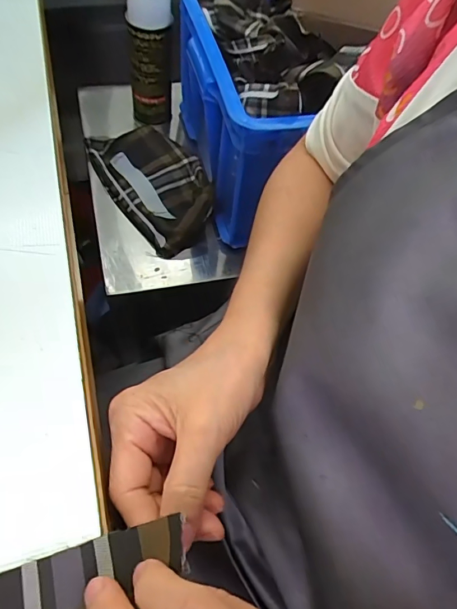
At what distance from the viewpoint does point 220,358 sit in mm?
226

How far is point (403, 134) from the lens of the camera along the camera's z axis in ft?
0.631

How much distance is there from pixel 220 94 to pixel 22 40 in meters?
0.215

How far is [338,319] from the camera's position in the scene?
0.625 ft

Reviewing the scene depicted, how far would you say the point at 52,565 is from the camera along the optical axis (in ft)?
0.573

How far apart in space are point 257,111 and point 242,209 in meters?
0.133

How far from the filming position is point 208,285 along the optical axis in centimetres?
58.3

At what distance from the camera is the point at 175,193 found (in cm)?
63.3

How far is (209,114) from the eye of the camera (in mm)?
548

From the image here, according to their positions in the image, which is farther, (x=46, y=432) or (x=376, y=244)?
(x=46, y=432)

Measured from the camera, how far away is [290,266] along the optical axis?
0.923 feet

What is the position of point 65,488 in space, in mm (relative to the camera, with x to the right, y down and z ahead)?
(-72, 81, 193)

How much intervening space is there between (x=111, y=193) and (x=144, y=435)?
1.682 ft

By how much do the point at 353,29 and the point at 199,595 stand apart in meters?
0.810

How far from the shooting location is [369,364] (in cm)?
18.0

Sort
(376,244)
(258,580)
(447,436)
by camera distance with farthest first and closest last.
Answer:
(258,580) → (376,244) → (447,436)

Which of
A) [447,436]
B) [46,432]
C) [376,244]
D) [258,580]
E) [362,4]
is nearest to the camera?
[447,436]

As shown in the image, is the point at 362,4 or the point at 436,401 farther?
the point at 362,4

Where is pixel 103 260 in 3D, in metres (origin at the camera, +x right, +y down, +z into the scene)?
(-0.167, -0.059, 0.585)

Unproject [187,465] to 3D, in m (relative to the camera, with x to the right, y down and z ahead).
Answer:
(-0.018, 0.071, 0.194)

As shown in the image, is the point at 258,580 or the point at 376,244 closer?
the point at 376,244

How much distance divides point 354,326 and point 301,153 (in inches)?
8.07

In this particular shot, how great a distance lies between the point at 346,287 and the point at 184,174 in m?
0.504
